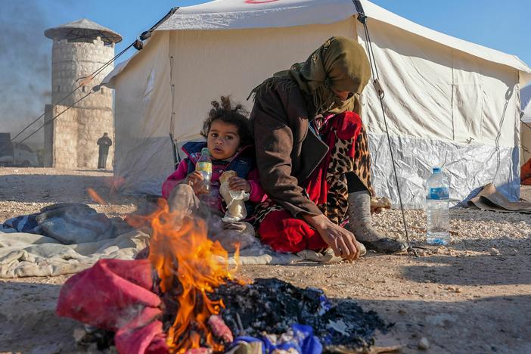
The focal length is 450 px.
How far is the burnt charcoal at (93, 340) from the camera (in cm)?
130.9
